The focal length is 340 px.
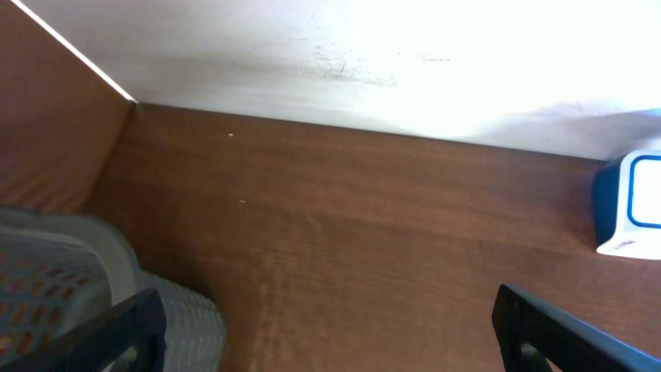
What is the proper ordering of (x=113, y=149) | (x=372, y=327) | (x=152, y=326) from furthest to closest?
(x=113, y=149) → (x=372, y=327) → (x=152, y=326)

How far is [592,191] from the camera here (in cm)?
47.9

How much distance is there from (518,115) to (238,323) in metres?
0.48

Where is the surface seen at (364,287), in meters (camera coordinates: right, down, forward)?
(0.045, 0.140, 0.467)

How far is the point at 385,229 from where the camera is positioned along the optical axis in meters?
0.49

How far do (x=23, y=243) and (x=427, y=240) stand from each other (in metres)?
0.46

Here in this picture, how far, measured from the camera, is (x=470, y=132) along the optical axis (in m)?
0.51

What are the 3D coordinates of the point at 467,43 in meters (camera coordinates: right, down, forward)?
(0.146, -0.154, 0.359)

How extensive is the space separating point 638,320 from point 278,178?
0.52 metres

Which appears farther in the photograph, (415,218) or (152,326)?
(415,218)

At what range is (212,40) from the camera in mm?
445

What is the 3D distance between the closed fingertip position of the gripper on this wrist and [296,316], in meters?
0.40

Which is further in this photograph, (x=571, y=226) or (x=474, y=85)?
(x=571, y=226)

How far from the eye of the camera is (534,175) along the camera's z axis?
0.50 m

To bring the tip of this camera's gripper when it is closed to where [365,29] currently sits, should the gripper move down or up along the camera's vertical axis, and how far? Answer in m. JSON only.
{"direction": "up", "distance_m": 0.209}

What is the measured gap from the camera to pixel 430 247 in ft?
1.57

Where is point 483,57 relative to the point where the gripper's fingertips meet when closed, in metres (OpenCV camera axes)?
(0.171, -0.178, 0.276)

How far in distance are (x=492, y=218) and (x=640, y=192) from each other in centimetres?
16.8

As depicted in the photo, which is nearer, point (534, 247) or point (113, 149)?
point (534, 247)

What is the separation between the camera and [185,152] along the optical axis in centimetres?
58.7

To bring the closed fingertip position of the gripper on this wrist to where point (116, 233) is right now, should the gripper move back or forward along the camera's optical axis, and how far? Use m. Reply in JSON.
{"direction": "forward", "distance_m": 0.145}

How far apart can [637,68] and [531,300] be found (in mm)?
399

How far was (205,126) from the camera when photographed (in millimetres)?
604

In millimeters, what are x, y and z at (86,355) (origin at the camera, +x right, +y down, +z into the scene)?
(-49, 34, 66)

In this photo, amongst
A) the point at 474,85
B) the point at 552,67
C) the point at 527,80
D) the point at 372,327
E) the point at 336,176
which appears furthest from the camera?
the point at 336,176

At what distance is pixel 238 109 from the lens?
59.3cm

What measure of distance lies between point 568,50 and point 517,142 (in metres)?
0.18
